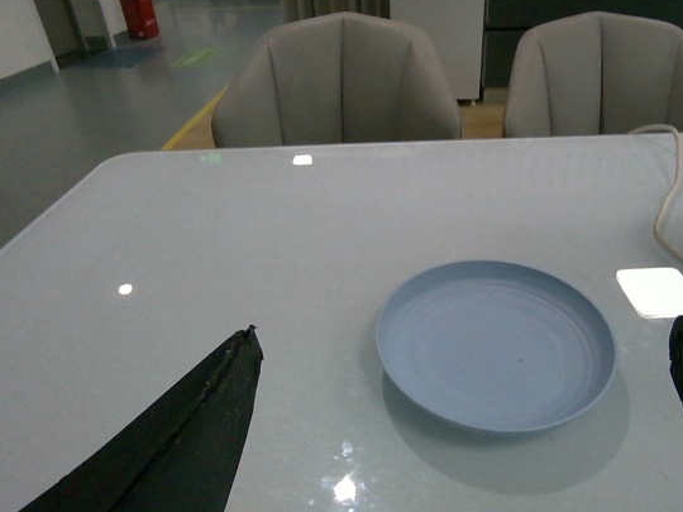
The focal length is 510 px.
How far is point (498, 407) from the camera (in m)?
0.381
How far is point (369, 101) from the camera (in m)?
1.015
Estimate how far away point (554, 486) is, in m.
0.331
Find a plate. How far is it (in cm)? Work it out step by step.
Pixel: (496, 347)
Endpoints: (377, 346), (614, 346)
Apparent size = 614 - 377 = 237 px
Actual size ≈ 19.2 cm
Depth = focal length · actual size / apparent size = 510 · 19.2 / 237 = 41.3 cm
